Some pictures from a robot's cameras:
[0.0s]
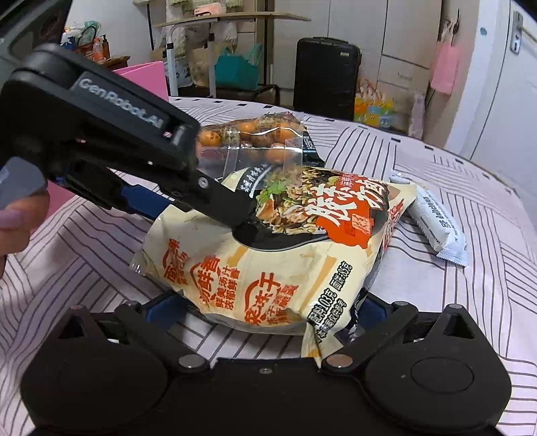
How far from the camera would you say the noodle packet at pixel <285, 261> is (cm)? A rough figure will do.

11

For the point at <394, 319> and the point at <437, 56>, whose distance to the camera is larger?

point at <437, 56>

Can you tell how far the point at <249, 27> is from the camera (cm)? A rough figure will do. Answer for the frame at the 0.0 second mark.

131

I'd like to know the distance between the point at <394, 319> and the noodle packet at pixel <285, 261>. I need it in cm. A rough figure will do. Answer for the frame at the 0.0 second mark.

5

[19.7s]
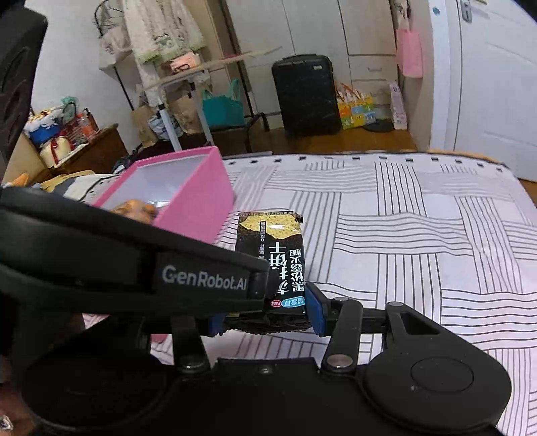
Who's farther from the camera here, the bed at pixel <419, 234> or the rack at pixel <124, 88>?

rack

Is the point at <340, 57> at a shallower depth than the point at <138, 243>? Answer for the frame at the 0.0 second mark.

Nope.

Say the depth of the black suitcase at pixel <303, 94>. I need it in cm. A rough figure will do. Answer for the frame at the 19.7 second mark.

133

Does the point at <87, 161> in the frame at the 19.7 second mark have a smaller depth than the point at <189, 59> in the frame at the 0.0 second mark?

Yep.

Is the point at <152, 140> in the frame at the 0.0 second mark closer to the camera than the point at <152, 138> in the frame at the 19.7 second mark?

Yep.

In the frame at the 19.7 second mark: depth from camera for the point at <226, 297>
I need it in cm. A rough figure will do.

7

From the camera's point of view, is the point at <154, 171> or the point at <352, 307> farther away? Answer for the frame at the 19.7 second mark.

point at <154, 171>

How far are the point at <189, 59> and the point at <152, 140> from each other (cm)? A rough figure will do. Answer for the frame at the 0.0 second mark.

166

